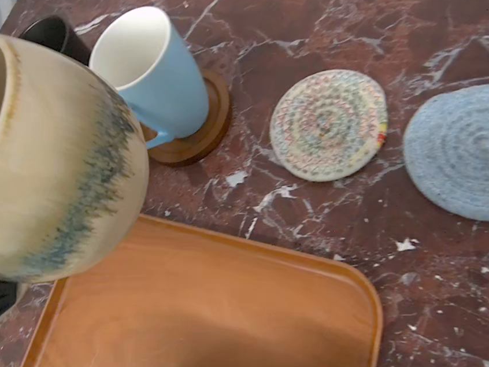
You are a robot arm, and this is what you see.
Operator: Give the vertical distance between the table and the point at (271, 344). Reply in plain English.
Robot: Measured up from the table, the point at (271, 344) is at 0.0 centimetres.
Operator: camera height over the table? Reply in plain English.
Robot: The lens's height over the table is 31.8 centimetres.
